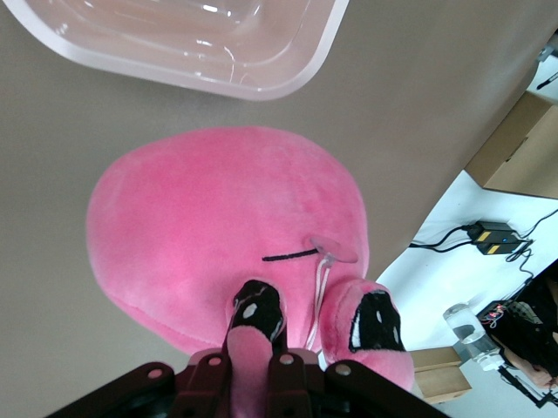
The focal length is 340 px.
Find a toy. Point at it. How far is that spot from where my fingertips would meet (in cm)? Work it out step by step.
Where the fingertips would meet: pixel (258, 333), depth ≈ 16.4 cm
Toy: pixel (220, 225), depth ≈ 18.4 cm
Ahead = object depth - fingertip depth = 18.4 - 16.4 = 2.0 cm
Right of the fingertips ≈ -2.2 cm
Down from the fingertips ≈ -5.1 cm
Distance = √(ahead² + right² + down²) = √(2.0² + (-2.2)² + (-5.1)²) = 5.9 cm
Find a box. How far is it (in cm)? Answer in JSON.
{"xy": [516, 161], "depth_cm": 58.1}
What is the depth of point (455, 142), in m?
0.59
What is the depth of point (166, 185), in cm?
19.6
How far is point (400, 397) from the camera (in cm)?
9.5
